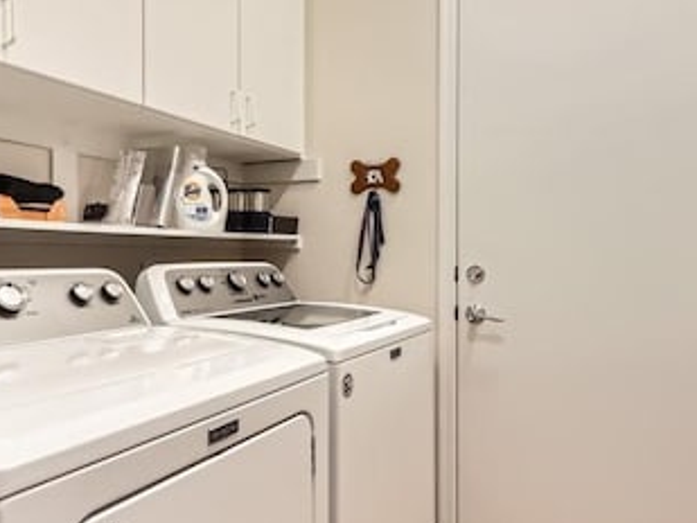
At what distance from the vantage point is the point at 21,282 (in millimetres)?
1373

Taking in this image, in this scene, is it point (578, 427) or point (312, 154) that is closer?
point (578, 427)

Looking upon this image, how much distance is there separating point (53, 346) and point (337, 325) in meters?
0.73

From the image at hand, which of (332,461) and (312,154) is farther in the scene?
(312,154)

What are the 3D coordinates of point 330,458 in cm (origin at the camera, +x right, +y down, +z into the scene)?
(-4, 44, 129)

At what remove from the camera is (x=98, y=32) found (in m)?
1.44

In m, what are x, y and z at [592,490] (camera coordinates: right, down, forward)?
(0.81, 0.77, 1.98)

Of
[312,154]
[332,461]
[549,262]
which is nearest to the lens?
[332,461]

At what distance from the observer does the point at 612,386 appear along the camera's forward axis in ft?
6.41

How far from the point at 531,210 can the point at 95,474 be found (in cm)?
170

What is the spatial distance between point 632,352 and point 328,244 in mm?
1170

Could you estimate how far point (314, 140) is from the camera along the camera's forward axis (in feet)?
7.92

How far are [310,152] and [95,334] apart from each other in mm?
1244

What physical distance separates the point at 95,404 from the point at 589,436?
1692 millimetres

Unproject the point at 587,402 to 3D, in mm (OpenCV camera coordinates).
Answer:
(802, 474, 1990)

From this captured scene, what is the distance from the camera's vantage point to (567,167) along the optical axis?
201 centimetres

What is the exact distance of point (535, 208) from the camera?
2060mm

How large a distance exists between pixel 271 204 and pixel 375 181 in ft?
1.61

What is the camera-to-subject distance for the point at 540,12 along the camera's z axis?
2.06m

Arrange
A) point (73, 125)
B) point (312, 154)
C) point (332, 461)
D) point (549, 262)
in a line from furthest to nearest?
point (312, 154), point (549, 262), point (73, 125), point (332, 461)

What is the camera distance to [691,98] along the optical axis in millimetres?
1848

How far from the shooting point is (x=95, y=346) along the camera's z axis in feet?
4.29

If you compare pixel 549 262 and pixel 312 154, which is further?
pixel 312 154
